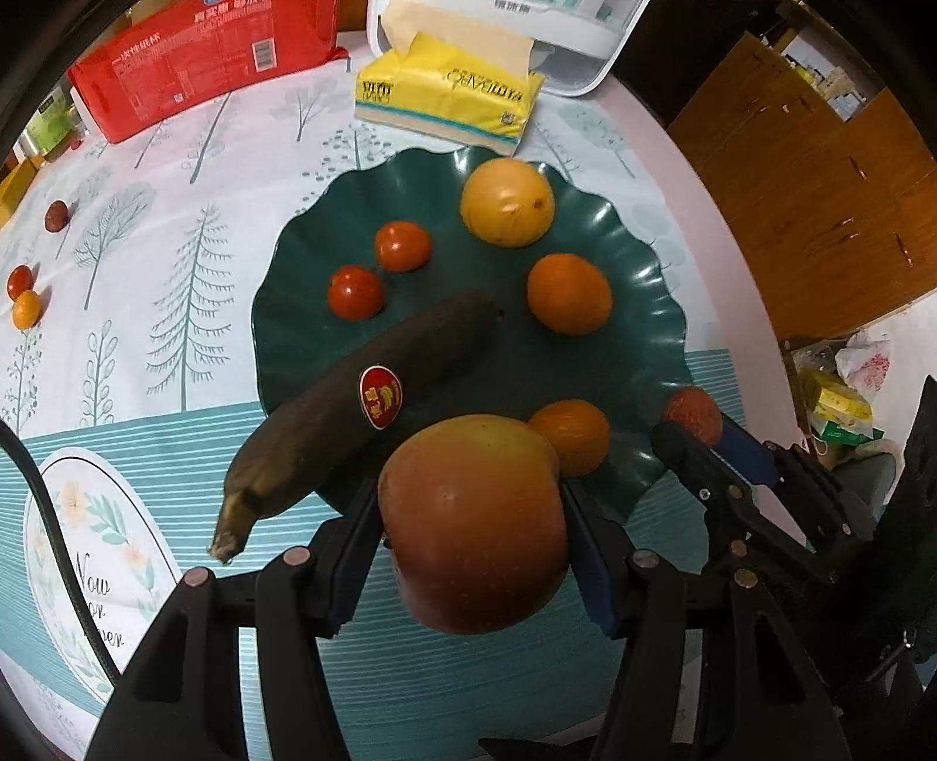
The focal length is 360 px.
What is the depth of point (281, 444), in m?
0.109
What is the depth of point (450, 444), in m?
0.093
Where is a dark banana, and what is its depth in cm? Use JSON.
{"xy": [351, 409], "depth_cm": 13.1}
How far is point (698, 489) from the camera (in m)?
0.121
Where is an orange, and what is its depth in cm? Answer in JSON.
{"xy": [569, 293], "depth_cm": 16.5}
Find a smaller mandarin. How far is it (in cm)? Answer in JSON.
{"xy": [571, 435], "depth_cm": 15.0}
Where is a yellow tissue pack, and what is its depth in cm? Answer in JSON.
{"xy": [447, 93], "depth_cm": 18.8}
